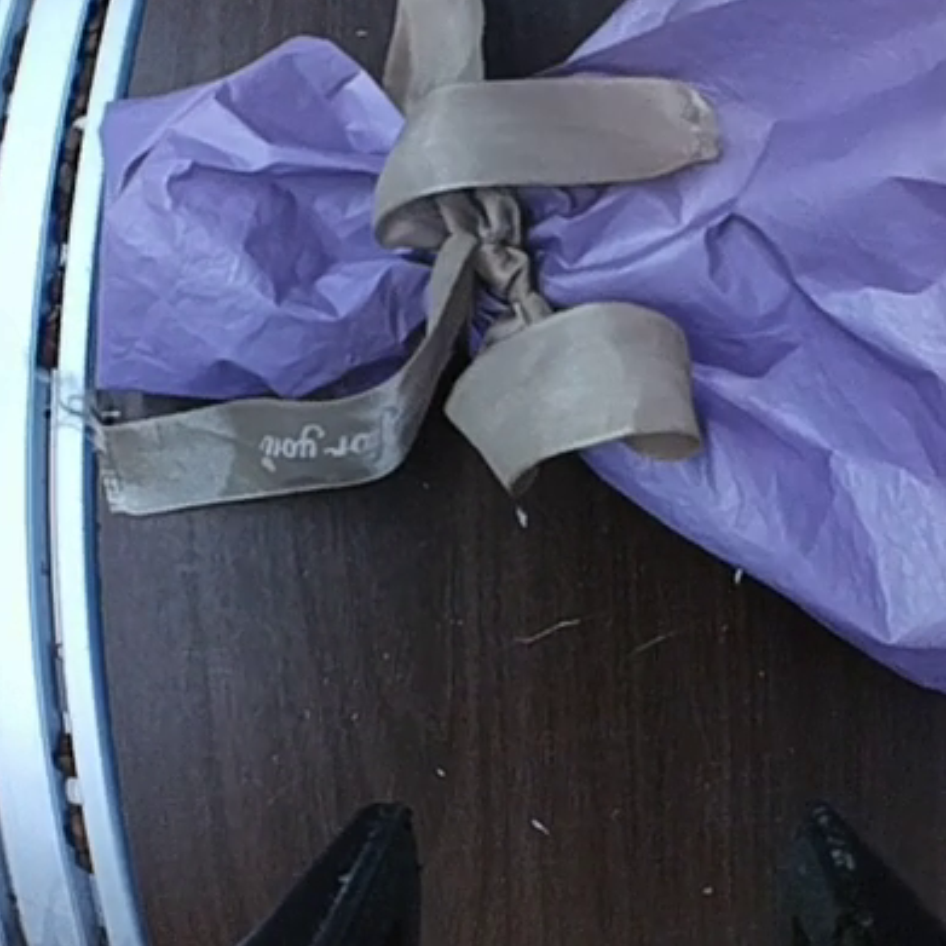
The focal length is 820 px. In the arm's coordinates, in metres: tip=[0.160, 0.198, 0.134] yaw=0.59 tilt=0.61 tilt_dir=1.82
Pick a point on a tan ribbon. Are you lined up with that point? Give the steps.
Tan ribbon: pixel (560, 383)
Where the gripper would land if it went straight down: (495, 677)
Error right in the image ≈ 0.004 m
Error up in the image ≈ 0.066 m
Image right, in the arm's axes = (cos(yaw), sin(yaw)) = (cos(0.59), sin(0.59)) = (0.831, 0.556)
Image up, in the arm's axes = (-sin(yaw), cos(yaw)) = (-0.556, 0.831)
Move = error right × image right + error up × image up = 0.004 × (0.831, 0.556) + 0.066 × (-0.556, 0.831) = (-0.033, 0.057) m
Target = tip + move = (0.160, 0.198) + (-0.033, 0.057) = (0.127, 0.255) m
Length of the move = √((-0.033)² + 0.057²) = 0.066 m
Lined up (within 0.02 m)? 0.066 ≥ 0.02, so no
